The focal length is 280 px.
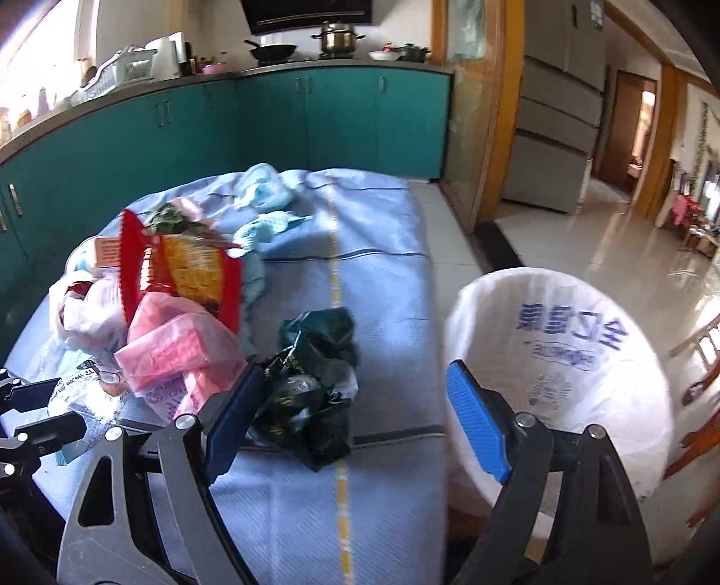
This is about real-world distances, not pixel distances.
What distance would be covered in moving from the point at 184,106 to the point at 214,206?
3.362 feet

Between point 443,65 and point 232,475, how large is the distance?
2.091 metres

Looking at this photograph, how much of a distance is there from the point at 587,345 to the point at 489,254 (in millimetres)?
932

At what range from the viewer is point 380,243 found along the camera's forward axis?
0.272 metres

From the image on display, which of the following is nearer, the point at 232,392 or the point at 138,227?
the point at 232,392

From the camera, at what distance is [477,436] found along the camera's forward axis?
73 millimetres

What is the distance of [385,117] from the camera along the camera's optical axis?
55.13 inches

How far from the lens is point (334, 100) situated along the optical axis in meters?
1.332

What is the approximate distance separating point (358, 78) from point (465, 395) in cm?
169.7

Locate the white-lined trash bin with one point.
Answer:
(562, 359)

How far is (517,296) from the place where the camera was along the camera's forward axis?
275 millimetres

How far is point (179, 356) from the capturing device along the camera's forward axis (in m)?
0.100

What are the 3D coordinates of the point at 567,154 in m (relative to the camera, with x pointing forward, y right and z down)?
(1.238, 1.363, -0.888)

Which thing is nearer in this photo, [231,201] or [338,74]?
[231,201]

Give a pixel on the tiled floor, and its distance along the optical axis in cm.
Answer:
(585,243), 130.1 cm

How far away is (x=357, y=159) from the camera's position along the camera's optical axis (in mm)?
1599

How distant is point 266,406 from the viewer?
0.109m

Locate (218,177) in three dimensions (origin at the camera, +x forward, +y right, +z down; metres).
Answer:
(0.415, -0.243, -0.200)

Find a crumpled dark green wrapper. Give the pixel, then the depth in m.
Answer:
[315,382], 0.115 m

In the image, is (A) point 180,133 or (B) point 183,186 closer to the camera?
(B) point 183,186
